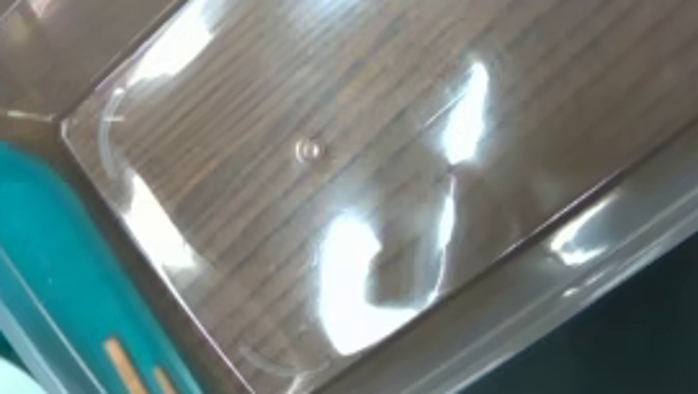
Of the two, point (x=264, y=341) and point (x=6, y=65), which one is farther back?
Point (x=264, y=341)
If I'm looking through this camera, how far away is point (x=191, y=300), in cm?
35.3 cm
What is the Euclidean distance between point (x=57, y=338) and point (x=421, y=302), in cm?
14.1 cm
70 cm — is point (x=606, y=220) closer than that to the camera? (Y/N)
Y
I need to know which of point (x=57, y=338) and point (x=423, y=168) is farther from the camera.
Point (x=423, y=168)
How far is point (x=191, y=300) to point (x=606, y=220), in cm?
17.0 cm
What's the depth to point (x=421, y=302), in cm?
33.7 cm
